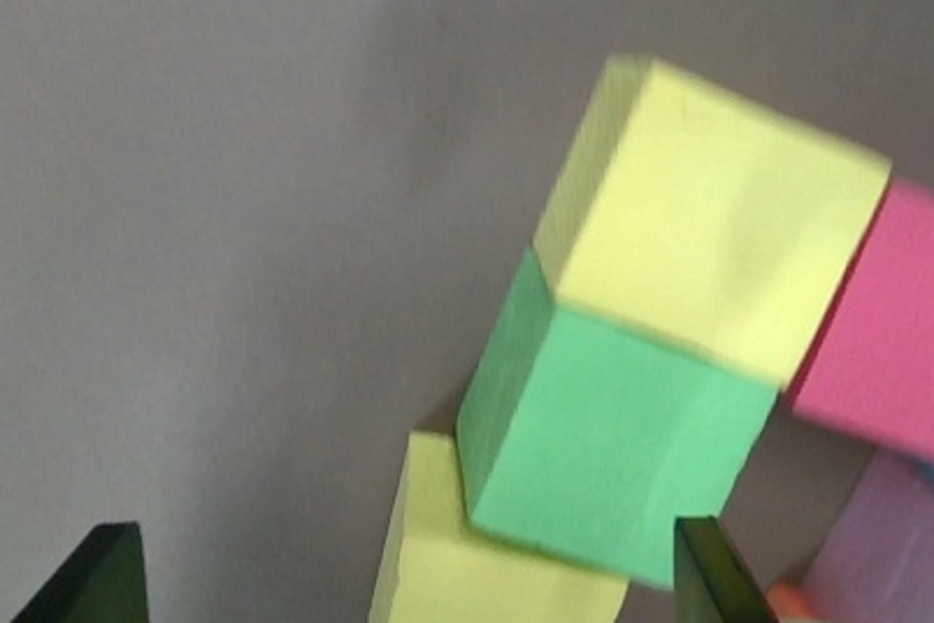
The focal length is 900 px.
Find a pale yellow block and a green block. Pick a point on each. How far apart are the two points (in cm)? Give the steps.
Pale yellow block: pixel (705, 222), depth ≈ 20.8 cm
Green block: pixel (607, 433), depth ≈ 21.7 cm
Offset across the image ≈ 5.5 cm
Depth offset = 21.7 - 20.8 = 0.9 cm
Straight-line distance = √(offset across the image² + depth offset²) = √(5.5² + 0.9²) = 5.6 cm
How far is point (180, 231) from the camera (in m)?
0.269
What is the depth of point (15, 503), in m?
0.285
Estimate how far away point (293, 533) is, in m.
0.288
